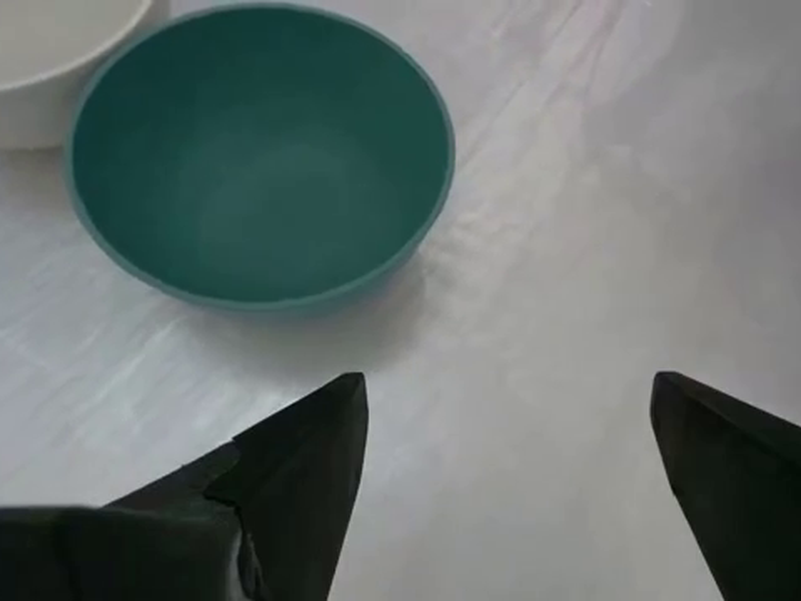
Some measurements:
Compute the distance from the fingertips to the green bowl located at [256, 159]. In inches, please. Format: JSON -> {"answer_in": 8.5}
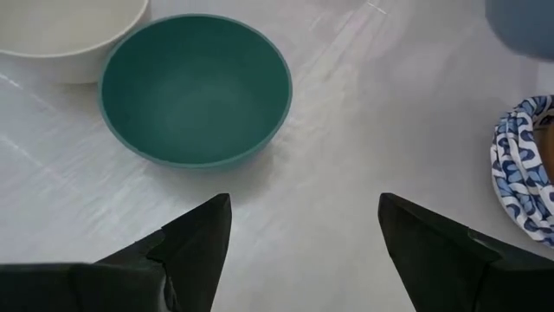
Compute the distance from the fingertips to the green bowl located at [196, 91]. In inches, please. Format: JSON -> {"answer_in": 8.3}
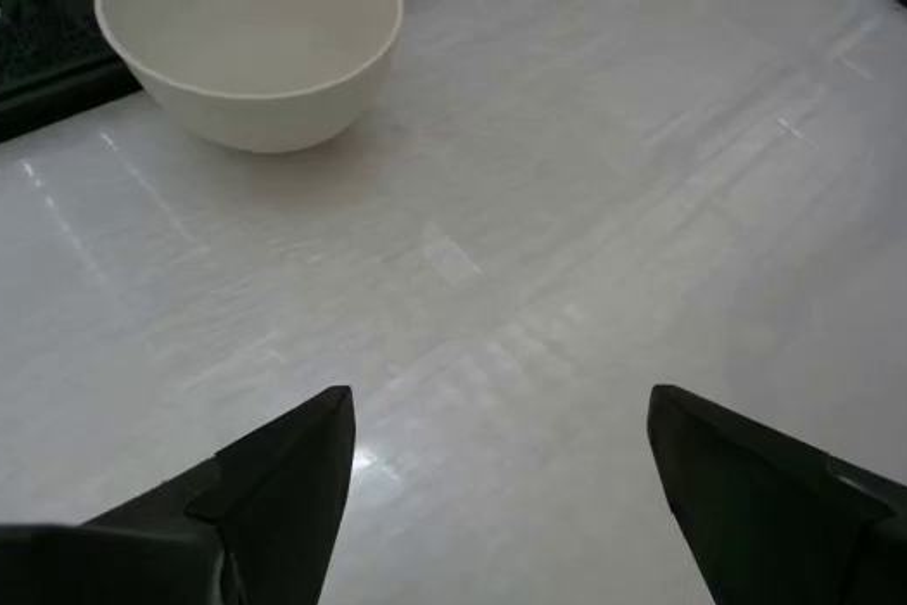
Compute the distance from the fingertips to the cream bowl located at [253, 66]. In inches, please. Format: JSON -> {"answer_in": 12.1}
